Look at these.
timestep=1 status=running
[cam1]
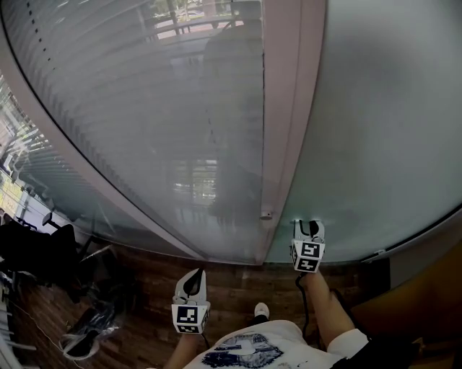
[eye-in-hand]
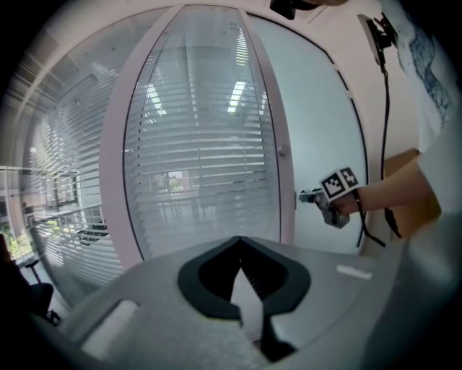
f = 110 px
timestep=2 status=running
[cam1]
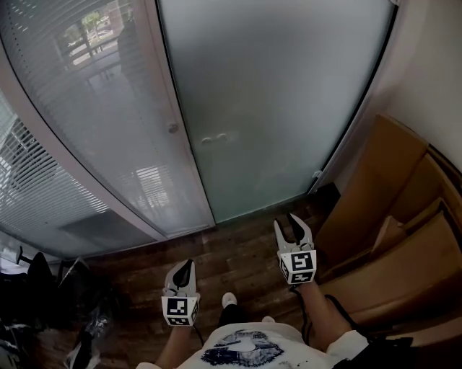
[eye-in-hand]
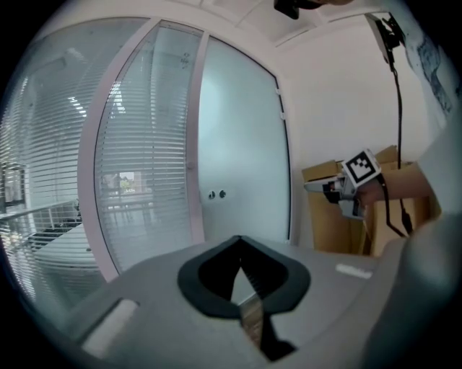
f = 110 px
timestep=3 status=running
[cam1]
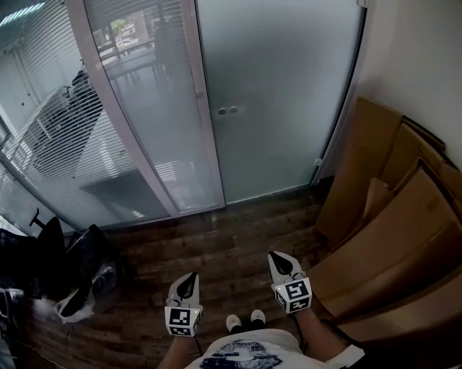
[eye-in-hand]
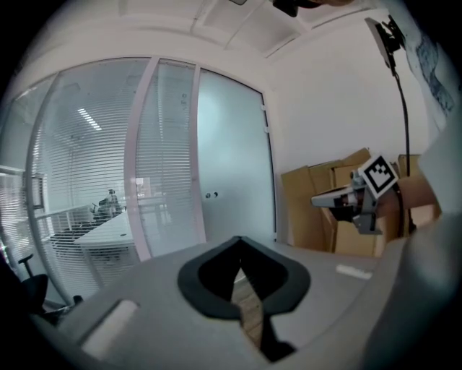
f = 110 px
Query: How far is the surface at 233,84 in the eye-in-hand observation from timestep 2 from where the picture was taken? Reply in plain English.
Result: Seen from the camera, the surface at 233,84 in the eye-in-hand observation from timestep 2 lies at a depth of 60.0 centimeters.
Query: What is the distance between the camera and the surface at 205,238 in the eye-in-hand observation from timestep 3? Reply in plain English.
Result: The z-distance from the camera to the surface at 205,238 in the eye-in-hand observation from timestep 3 is 76.7 centimeters.
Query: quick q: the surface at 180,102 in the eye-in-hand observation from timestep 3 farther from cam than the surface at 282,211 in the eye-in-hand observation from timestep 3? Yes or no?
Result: no
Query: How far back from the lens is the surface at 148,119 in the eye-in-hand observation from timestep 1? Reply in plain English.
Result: The depth of the surface at 148,119 in the eye-in-hand observation from timestep 1 is 19.9 centimeters.
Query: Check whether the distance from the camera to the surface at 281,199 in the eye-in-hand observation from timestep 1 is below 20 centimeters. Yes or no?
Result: no
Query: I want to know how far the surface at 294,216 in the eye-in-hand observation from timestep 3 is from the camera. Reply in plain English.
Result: The surface at 294,216 in the eye-in-hand observation from timestep 3 sits 95.4 centimeters from the camera.
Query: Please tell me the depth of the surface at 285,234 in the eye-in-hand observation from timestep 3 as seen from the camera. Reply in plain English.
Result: The photo places the surface at 285,234 in the eye-in-hand observation from timestep 3 at a depth of 131.1 centimeters.
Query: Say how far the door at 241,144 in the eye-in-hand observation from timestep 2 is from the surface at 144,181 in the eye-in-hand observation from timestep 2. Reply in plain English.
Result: Measured in 3D, the distance from the door at 241,144 in the eye-in-hand observation from timestep 2 to the surface at 144,181 in the eye-in-hand observation from timestep 2 is 53.0 centimeters.
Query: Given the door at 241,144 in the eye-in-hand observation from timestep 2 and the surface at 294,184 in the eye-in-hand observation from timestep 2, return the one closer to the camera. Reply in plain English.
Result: The nearer to the camera, of the door at 241,144 in the eye-in-hand observation from timestep 2 and the surface at 294,184 in the eye-in-hand observation from timestep 2, is the door at 241,144 in the eye-in-hand observation from timestep 2.
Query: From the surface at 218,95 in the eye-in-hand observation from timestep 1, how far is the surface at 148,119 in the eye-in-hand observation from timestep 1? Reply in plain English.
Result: The Euclidean distance from the surface at 218,95 in the eye-in-hand observation from timestep 1 to the surface at 148,119 in the eye-in-hand observation from timestep 1 measures 18.7 centimeters.
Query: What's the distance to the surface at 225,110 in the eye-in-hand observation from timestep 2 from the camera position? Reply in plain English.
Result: In camera coordinates, the surface at 225,110 in the eye-in-hand observation from timestep 2 has a depth of 56.5 centimeters.
